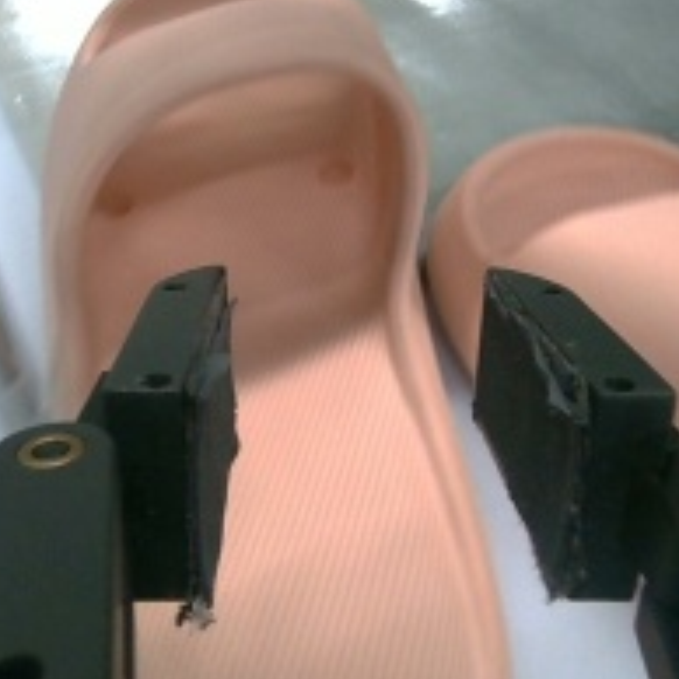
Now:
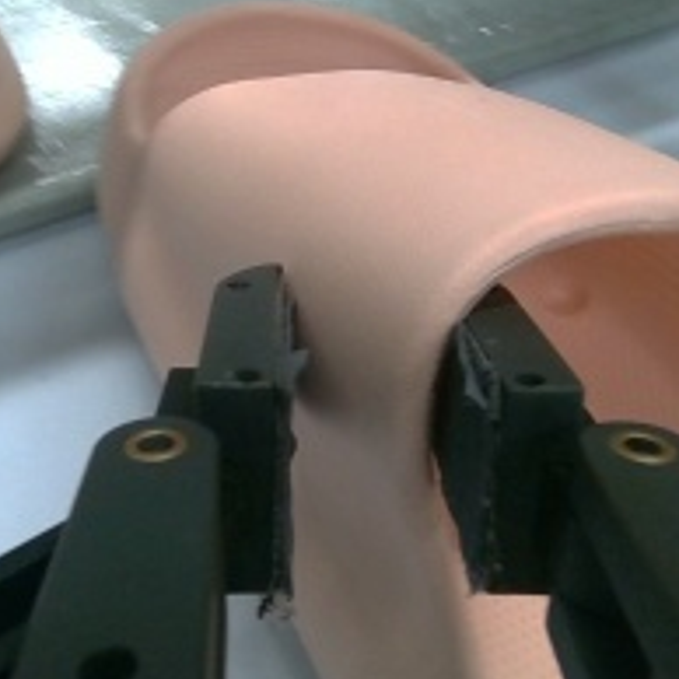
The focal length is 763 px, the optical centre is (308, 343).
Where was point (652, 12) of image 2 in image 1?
out of view
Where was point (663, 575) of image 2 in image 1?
on the gripper
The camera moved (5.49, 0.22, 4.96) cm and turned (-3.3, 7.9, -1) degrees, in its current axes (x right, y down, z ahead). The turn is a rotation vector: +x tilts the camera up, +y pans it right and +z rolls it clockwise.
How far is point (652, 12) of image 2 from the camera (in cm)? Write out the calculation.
Same point in image 1: out of view, so can't triangulate
Estimated depth ≈ 27.4 cm
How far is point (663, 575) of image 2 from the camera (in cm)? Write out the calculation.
Same point in image 1: it moves with the camera, so can't triangulate
Estimated depth ≈ 5.7 cm
